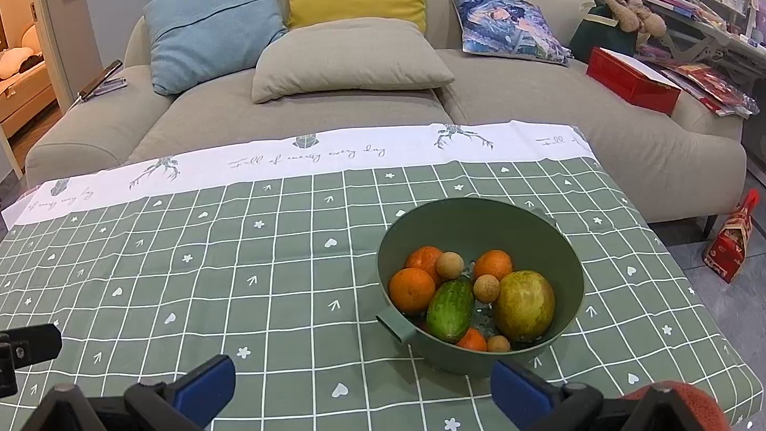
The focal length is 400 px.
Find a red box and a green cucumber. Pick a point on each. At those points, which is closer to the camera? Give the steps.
Red box: pixel (625, 81), depth ≈ 83.4 cm
Green cucumber: pixel (451, 306), depth ≈ 30.1 cm
Comparison: 30.1 < 83.4
Closer to the camera: green cucumber
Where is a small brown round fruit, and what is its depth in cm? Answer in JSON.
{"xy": [486, 287], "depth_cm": 35.5}
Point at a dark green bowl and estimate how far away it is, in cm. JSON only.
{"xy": [469, 227], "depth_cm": 42.6}
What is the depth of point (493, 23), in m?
0.982
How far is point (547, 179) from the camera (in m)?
0.580
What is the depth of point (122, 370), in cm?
36.3
